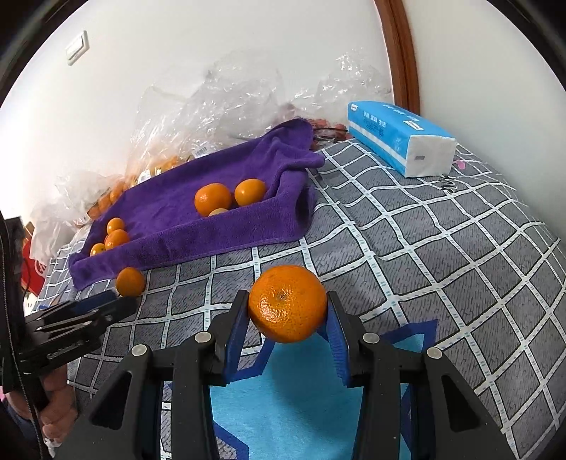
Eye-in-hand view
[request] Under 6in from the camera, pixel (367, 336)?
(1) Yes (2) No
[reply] 1
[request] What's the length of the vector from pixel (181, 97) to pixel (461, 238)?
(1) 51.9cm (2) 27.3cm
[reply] 1
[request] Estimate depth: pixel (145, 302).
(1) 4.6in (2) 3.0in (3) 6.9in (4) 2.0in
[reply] 3
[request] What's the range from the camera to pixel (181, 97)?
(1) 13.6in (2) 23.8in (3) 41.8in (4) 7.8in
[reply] 1
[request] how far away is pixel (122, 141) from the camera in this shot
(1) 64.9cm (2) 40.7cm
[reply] 2
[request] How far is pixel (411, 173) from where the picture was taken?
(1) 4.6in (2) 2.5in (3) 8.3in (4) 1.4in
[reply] 3
